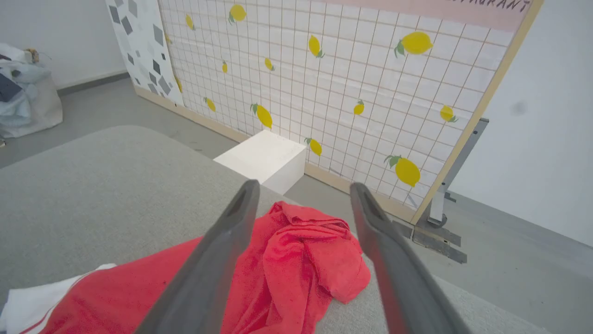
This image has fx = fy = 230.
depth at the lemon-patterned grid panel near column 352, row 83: 68.9 cm
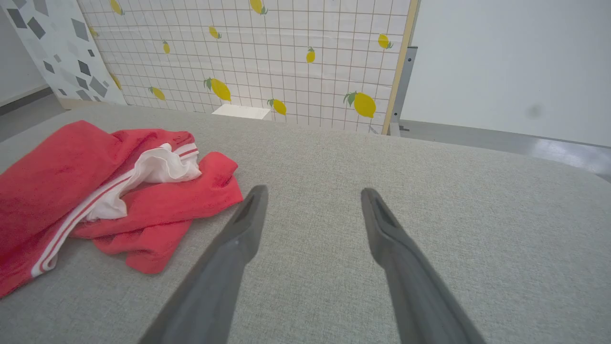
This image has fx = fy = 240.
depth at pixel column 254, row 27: 79.0 cm
